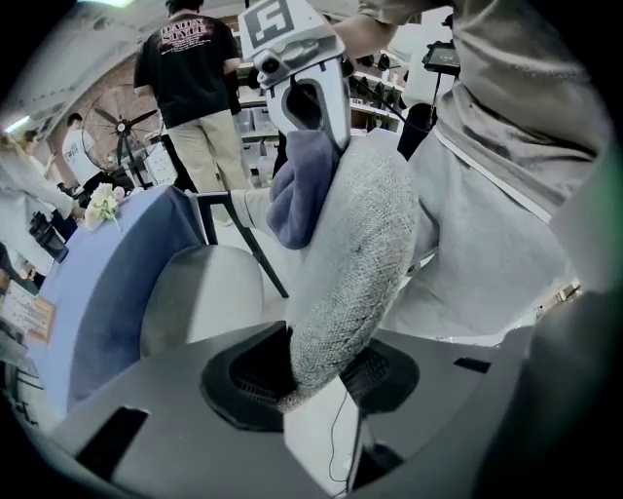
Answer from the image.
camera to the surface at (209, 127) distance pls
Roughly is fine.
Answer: It's roughly 0.80 meters from the lens.
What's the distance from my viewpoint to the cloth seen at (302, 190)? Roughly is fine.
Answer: Roughly 0.12 meters from the viewpoint.
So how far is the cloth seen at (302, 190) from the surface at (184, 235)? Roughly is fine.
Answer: 0.55 meters or so.
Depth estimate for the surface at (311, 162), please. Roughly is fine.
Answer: Approximately 0.13 meters.
